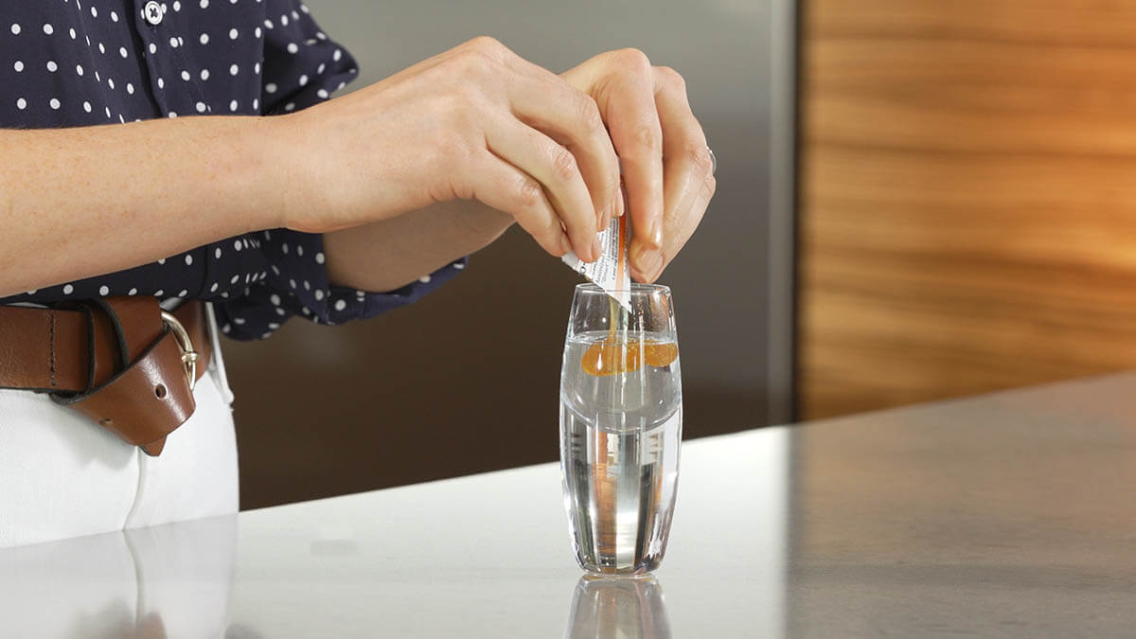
### Estimate depth: the belt buckle. Reply in plain English.
I'd estimate 1.25 m.

### is the point at [412, 231] closer than 3 m to the camera
Reply YES or NO.
YES.

### need distance the tall glass at [619, 428] to the point at [243, 80]
Reply in plain English.
~0.44 m

### Looking at this photo, what's the depth of the tall glass at [619, 428]? Reply in plain English.
1.00 m, roughly.

